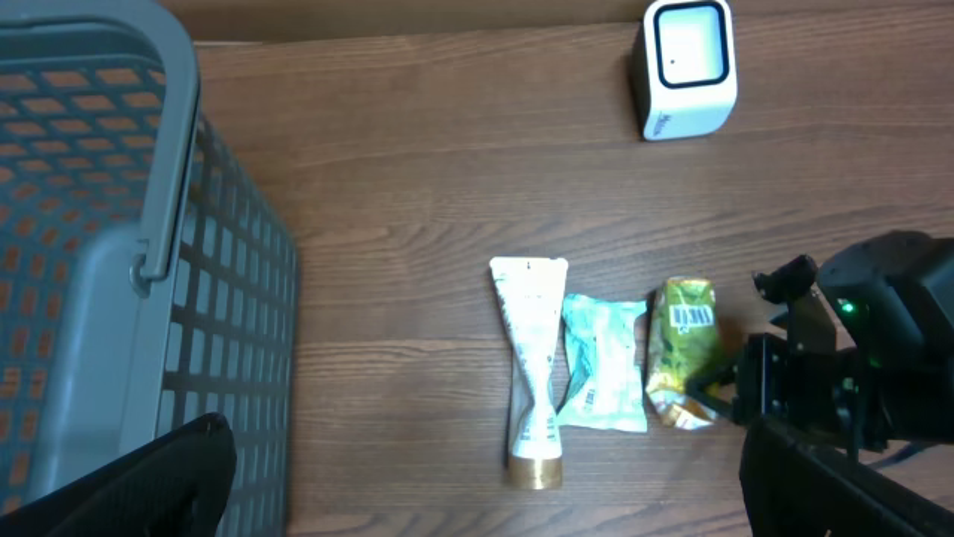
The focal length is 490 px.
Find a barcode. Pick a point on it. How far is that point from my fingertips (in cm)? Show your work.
Where the fingertips would meet: pixel (474, 441), depth ~ 9.5 cm
Barcode: pixel (687, 315), depth ~ 43.4 cm
Forward = object depth - fingertip depth = 43.4 - 9.5 = 33.9 cm
Right of the fingertips ~ 18.8 cm
Down from the fingertips ~ 0.7 cm
Straight-line distance = sqrt(forward**2 + right**2 + down**2) = sqrt(33.9**2 + 18.8**2 + 0.7**2) = 38.8 cm
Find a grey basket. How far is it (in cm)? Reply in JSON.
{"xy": [151, 267], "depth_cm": 22.7}
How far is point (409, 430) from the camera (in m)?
0.47
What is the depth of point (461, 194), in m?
0.53
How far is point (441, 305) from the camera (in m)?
0.50
